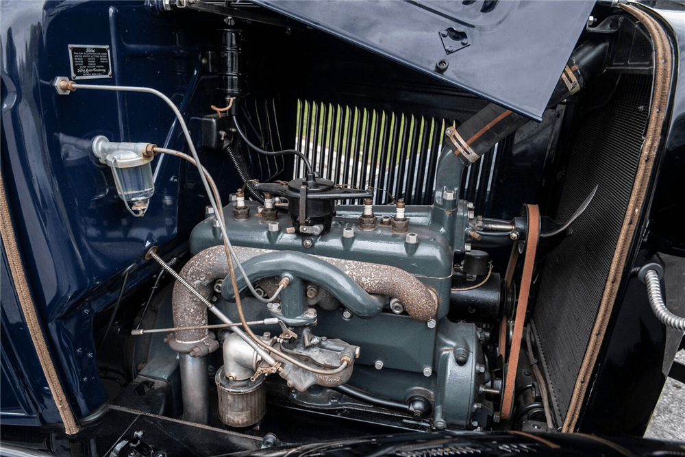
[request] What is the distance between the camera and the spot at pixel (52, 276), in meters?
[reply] 1.018 meters
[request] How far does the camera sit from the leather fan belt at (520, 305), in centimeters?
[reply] 126.7 centimeters
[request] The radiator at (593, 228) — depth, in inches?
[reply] 47.1 inches
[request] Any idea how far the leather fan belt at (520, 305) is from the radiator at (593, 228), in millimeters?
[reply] 196 millimeters
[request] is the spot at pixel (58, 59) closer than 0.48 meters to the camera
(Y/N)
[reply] N
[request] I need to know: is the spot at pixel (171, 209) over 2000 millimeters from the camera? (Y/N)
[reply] N
